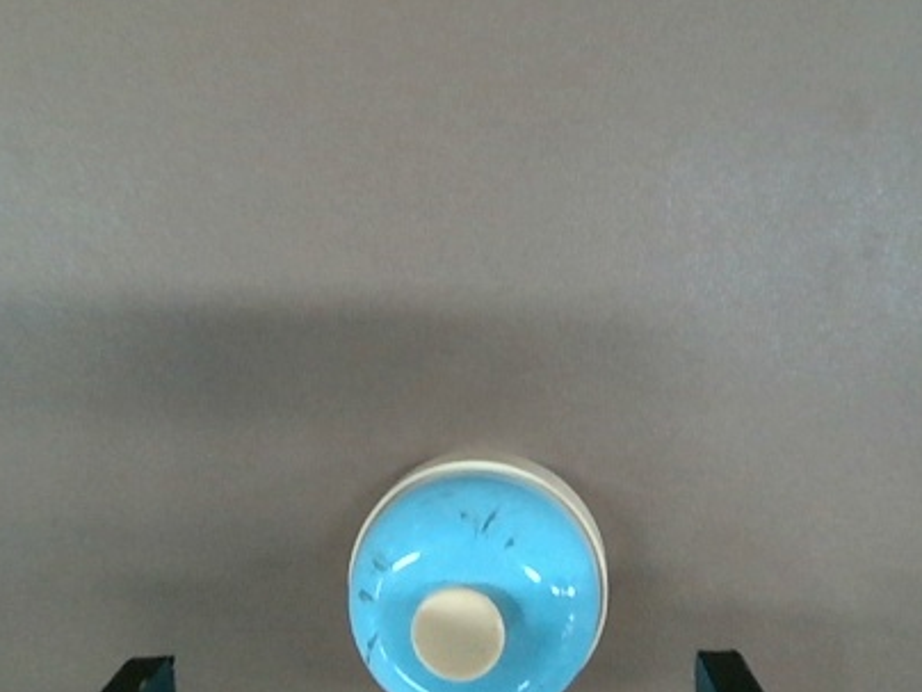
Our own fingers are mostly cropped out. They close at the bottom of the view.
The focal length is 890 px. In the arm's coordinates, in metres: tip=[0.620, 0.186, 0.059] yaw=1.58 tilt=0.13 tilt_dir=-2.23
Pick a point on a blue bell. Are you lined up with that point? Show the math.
Blue bell: at (478, 592)
Going straight down, the gripper lands at: (451, 630)
Error right in the image ~ 0.006 m
Error up in the image ~ 0.008 m
Image right, in the arm's axes = (cos(yaw), sin(yaw)) = (cos(1.58), sin(1.58)) = (-0.009, 1.000)
Image up, in the arm's axes = (-sin(yaw), cos(yaw)) = (-1.000, -0.009)
Move = error right * image right + error up * image up = 0.006 * (-0.009, 1.000) + 0.008 * (-1.000, -0.009) = (-0.008, 0.006) m
Target = tip + move = (0.620, 0.186) + (-0.008, 0.006) = (0.612, 0.192) m
Distance to move = sqrt((-0.008)**2 + 0.006**2) = 0.010 m
Lined up (within 0.02 m)? 0.010 < 0.02, so yes
